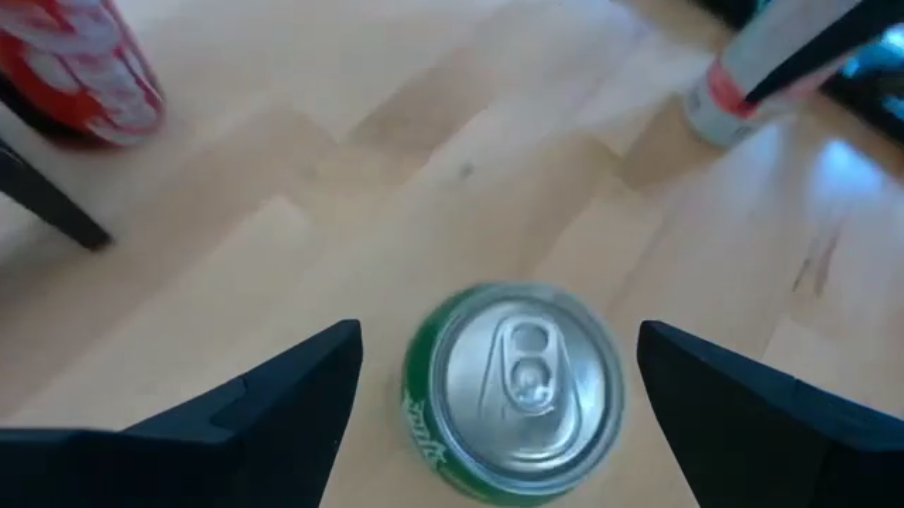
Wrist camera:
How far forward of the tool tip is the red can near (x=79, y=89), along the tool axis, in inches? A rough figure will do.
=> 5
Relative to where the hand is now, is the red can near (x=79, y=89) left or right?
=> left
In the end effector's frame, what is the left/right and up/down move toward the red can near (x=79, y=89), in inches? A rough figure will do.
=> 7 left / 2 up
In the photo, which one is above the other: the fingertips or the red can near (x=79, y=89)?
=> the red can near (x=79, y=89)
